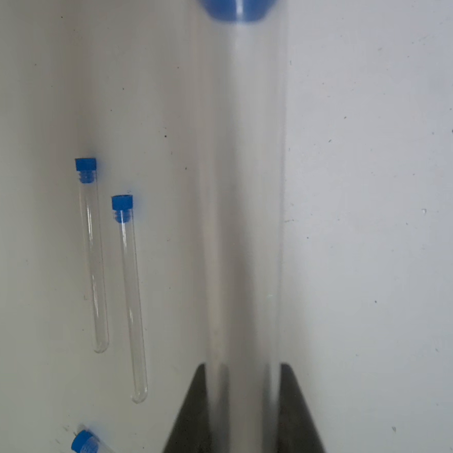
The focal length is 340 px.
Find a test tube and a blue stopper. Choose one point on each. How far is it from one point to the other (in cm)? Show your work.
Test tube: at (121, 200), depth ≈ 28.1 cm
Blue stopper: at (84, 443), depth ≈ 30.7 cm
Offset in the image plane ≈ 20.9 cm
Depth offset = 30.7 - 28.1 = 2.6 cm
Distance = √(offset in the image plane² + depth offset²) = √(20.9² + 2.6²) = 21.1 cm
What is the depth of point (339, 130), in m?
0.215
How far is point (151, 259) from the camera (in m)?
0.281
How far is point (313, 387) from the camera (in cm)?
22.7
